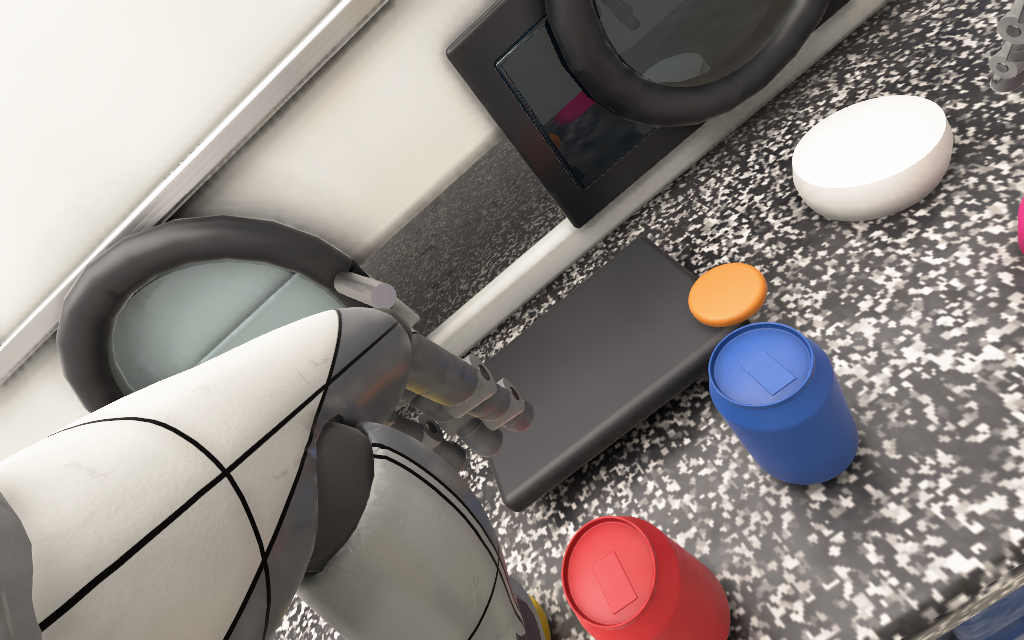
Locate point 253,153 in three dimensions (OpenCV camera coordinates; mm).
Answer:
(-208, -134, 407)

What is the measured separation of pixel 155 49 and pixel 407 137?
0.182m

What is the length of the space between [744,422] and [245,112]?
39.7 cm

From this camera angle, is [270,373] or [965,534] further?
[965,534]

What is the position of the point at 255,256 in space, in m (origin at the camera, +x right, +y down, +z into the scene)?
(-0.205, -0.051, 0.406)

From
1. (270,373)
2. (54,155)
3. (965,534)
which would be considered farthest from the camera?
(54,155)

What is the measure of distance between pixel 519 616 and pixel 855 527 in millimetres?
261

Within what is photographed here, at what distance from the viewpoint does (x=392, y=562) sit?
8.0cm

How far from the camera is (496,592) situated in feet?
0.306

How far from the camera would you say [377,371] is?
0.351 feet

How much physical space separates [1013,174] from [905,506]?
0.787 feet

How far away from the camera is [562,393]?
39.8 centimetres

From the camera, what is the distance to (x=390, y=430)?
91mm

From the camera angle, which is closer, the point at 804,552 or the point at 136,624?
the point at 136,624

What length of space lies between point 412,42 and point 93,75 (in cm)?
22.3

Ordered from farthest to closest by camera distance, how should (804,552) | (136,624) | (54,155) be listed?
(54,155) > (804,552) > (136,624)

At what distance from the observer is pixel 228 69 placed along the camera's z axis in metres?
0.373

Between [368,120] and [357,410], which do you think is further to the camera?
[368,120]

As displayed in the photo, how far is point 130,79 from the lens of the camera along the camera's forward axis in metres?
0.359

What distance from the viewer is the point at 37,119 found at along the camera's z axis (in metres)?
0.356

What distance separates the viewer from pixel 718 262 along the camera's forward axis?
17.32 inches

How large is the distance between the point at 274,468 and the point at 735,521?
31.7 cm

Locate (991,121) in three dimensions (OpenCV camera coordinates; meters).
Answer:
(0.346, -0.143, 0.366)
